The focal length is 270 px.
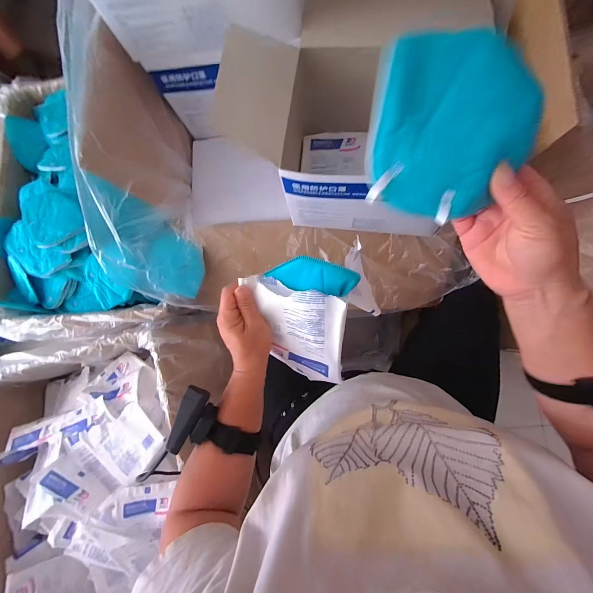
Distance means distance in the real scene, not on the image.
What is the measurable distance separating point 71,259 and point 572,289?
0.727 meters

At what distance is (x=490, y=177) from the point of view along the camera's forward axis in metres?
0.198

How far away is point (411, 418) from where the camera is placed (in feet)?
1.020

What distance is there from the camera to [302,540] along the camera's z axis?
0.619 feet

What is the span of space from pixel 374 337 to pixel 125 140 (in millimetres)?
861

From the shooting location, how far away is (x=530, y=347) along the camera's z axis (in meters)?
0.255

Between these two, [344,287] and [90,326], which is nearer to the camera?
[344,287]

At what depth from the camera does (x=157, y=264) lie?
1.604 feet

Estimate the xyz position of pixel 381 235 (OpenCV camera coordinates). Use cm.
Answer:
(16.7, -11.9, 52.7)

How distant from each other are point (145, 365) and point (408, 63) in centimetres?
65.2

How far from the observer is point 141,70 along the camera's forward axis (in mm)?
436

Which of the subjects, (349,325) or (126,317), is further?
(349,325)

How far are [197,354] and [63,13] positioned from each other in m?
0.535

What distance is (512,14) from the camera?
1.159ft

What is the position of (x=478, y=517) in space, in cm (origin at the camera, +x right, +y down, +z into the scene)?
(13.6, 16.6, 20.2)

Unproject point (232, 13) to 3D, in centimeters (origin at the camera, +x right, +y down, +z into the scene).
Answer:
(-8.3, -36.7, 35.0)

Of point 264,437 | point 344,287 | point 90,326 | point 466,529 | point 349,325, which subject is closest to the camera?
point 466,529

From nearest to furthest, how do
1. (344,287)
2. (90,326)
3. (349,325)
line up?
(344,287)
(90,326)
(349,325)

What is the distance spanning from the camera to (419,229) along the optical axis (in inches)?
19.83

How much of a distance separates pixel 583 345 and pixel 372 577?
0.239m

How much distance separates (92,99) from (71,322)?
16.34 inches

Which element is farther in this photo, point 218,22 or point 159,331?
point 159,331

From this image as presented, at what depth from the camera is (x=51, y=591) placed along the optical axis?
0.515 m
